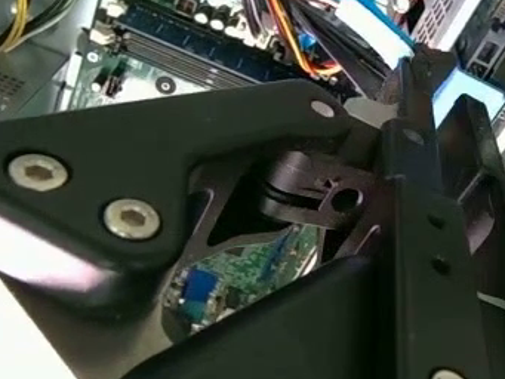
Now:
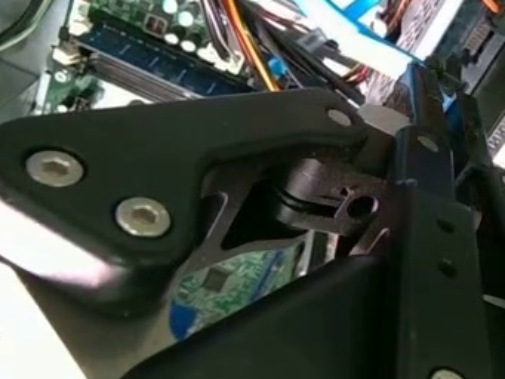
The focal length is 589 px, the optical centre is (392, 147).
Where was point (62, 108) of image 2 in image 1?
[94, 87]
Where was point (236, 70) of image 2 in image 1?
[263, 45]
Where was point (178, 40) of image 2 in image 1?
[207, 19]
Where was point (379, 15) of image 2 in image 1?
out of view
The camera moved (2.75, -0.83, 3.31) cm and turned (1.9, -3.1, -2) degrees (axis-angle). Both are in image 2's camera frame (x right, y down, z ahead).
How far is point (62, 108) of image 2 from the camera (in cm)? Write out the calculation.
Match in image 1: (94, 87)
Lens distortion: small
With the camera's turn undone = (94, 87) rotated by (-1.9, 3.1, 2) degrees = (136, 98)
Shift in x = 136 - 62 = 74 px
Pixels from centre = 136 - 392 = -256 px
Depth = (focal length * move right - pixels from centre * move ahead) / shift = (589 * 2.75 - (-256) * 3.31) / 74 = (1619.75 - (-847.36)) / 74 = 2467.11 / 74 = 33.3 cm
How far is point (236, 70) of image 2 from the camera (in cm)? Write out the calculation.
Match in image 1: (263, 45)
Lens distortion: small
With the camera's turn undone = (263, 45) rotated by (-1.9, 3.1, 2) degrees = (300, 62)
Shift in x = 300 - 236 = 64 px
Pixels from centre = 300 - 392 = -92 px
Depth = (focal length * move right - pixels from centre * move ahead) / shift = (589 * 2.75 - (-92) * 3.31) / 64 = (1619.75 - (-304.52)) / 64 = 1924.27 / 64 = 30.1 cm
